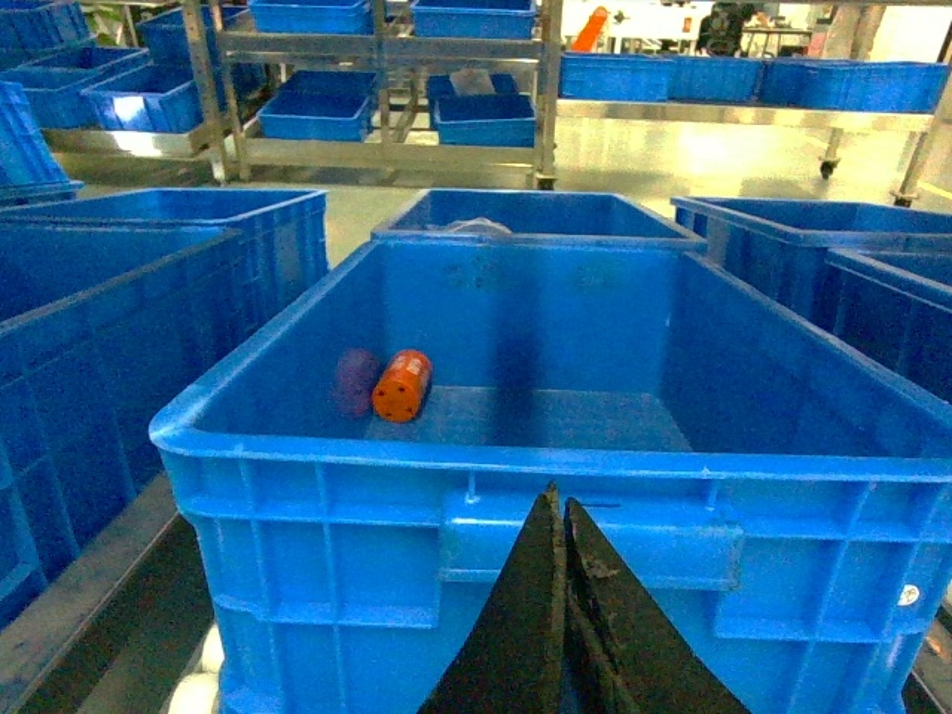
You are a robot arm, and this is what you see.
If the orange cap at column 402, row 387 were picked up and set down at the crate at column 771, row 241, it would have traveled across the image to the right.
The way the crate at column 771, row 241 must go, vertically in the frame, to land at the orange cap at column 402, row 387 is down.
